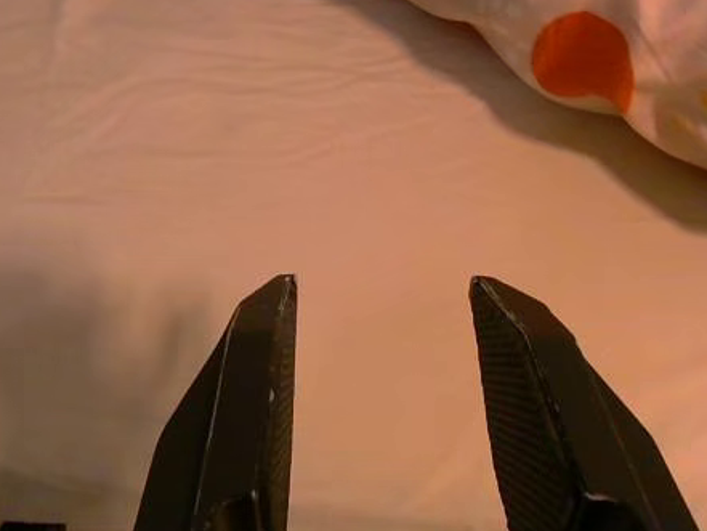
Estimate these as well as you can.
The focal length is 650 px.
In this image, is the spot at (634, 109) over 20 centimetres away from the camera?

yes

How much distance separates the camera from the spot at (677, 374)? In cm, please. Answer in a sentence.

In this image, the depth of the spot at (677, 374) is roughly 33.5 centimetres.

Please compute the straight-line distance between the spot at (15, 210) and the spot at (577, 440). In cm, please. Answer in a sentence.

From the spot at (15, 210) to the spot at (577, 440) it is 35.4 centimetres.

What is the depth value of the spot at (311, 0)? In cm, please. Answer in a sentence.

The spot at (311, 0) sits 39.3 centimetres from the camera.

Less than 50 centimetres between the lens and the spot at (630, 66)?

yes

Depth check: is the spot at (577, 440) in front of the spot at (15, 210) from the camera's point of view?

yes

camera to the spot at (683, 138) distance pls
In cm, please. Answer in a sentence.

The depth of the spot at (683, 138) is 30.7 centimetres.

